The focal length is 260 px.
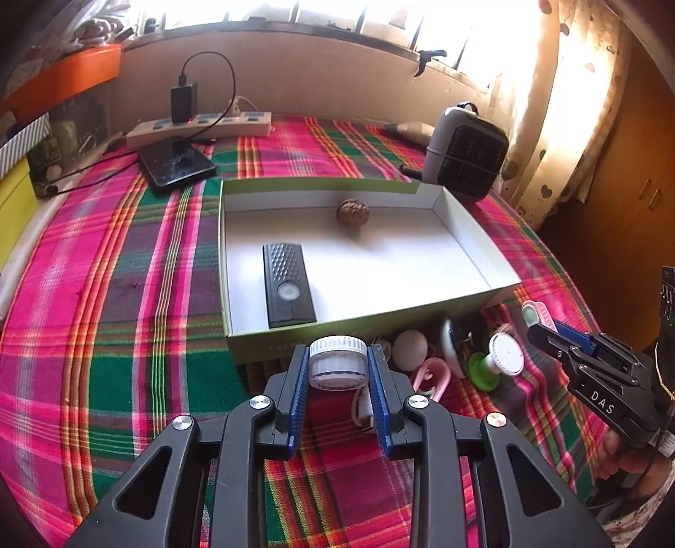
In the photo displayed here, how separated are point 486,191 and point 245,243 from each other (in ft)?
1.125

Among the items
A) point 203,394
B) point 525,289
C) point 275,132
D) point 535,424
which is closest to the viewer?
point 203,394

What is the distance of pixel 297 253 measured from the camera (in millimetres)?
172

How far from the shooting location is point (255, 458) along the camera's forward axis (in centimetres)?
5.7

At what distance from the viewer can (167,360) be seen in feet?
0.419

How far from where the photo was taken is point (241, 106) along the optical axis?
15.00 inches

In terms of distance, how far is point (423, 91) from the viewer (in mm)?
482

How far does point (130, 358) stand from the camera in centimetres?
12.0

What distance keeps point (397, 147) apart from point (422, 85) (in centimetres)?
23.9

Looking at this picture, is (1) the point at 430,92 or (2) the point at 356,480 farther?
(1) the point at 430,92

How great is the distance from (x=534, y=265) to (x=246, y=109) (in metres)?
0.569

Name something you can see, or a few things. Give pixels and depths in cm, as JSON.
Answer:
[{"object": "black remote", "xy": [288, 291], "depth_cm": 14.9}, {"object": "small round jar", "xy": [338, 371], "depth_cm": 10.5}, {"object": "walnut", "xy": [352, 212], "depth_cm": 22.0}, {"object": "power strip", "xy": [198, 127], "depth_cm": 30.5}, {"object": "black phone", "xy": [177, 165], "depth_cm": 24.3}, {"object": "green box", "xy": [464, 236], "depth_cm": 25.8}]

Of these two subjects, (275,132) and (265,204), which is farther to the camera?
(275,132)

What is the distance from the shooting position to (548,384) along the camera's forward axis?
17.1cm

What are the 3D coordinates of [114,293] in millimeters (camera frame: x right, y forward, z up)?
(-168, 142, -5)

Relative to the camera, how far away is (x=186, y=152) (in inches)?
10.44

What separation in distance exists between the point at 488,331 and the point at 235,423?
0.682ft

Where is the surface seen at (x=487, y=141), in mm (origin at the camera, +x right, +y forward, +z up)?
(203, 269, 197)
